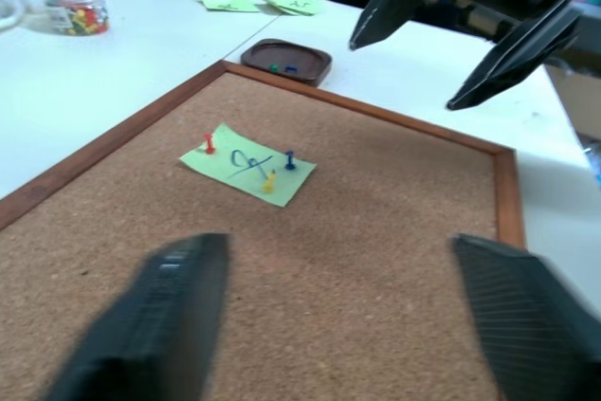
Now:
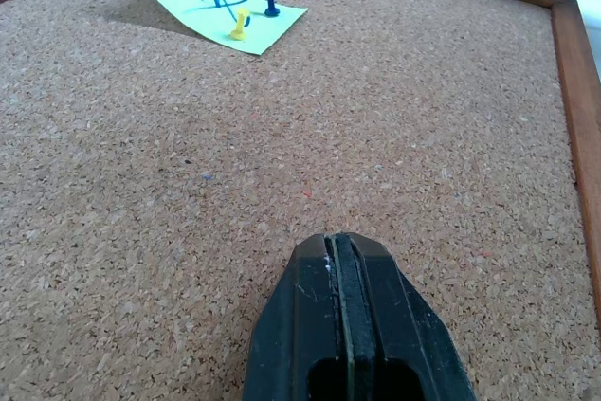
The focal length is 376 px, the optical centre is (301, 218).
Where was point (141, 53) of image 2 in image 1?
[200, 205]
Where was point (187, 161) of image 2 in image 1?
[238, 297]
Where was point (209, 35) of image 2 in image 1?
[246, 189]
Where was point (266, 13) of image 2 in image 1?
[286, 167]
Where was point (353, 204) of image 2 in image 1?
[348, 331]
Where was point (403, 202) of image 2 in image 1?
[381, 329]
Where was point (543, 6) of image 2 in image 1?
[489, 153]
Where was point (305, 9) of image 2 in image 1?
[314, 165]
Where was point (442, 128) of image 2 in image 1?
[409, 269]
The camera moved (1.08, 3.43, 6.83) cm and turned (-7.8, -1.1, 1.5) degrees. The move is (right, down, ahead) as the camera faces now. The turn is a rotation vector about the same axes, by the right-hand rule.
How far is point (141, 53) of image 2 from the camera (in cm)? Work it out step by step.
Same point in image 1: (200, 205)
Lens distortion: small
Corrected for the turn = (200, 205) rotated by (7.8, 1.1, -1.5) degrees = (205, 156)
Disparity in y = 156 - 53 = 103 px
Pixels from centre = 156 - 218 = -62 px
Depth = (focal length × move down - pixels from centre × move ahead) / disparity = (376 × 3.43 - (-62) × 6.83) / 103 = (1289.68 - (-423.46)) / 103 = 1713.14 / 103 = 16.6 cm
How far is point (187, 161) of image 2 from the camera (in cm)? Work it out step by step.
Same point in image 1: (238, 297)
Lens distortion: small
Corrected for the turn = (238, 297) rotated by (7.8, 1.1, -1.5) degrees = (248, 246)
Disparity in y = 246 - 161 = 85 px
Pixels from centre = 246 - 218 = 28 px
Depth = (focal length × move down - pixels from centre × move ahead) / disparity = (376 × 3.43 - 28 × 6.83) / 85 = (1289.68 - 191.24) / 85 = 1098.44 / 85 = 12.9 cm
